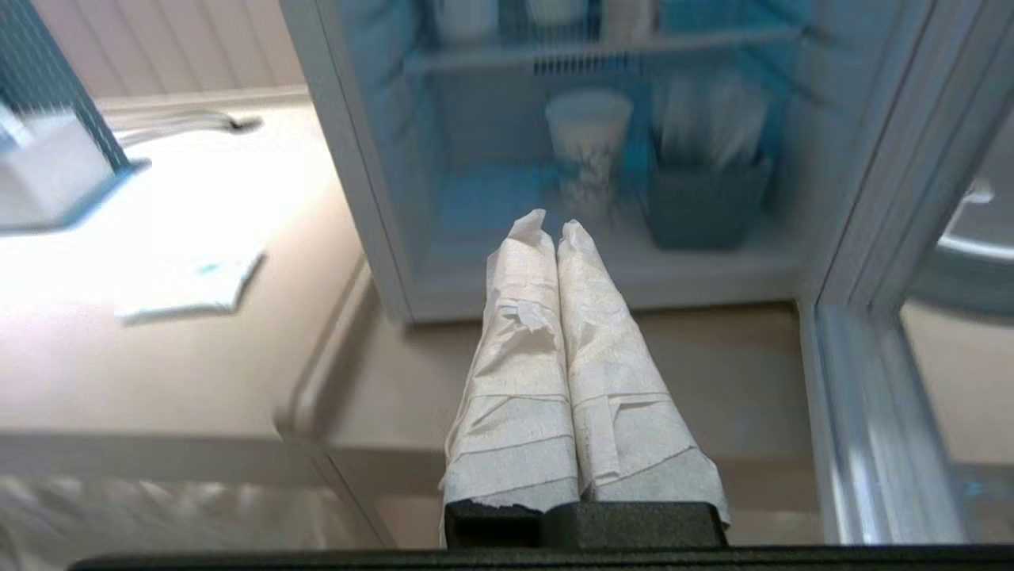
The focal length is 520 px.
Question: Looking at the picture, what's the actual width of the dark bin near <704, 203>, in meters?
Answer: About 0.086 m across.

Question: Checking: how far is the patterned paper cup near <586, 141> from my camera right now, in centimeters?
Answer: Roughly 43.7 cm.

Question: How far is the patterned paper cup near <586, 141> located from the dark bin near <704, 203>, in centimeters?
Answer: Best guess: 11.2 cm.

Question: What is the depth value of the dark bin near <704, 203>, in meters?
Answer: Estimated at 0.393 m.

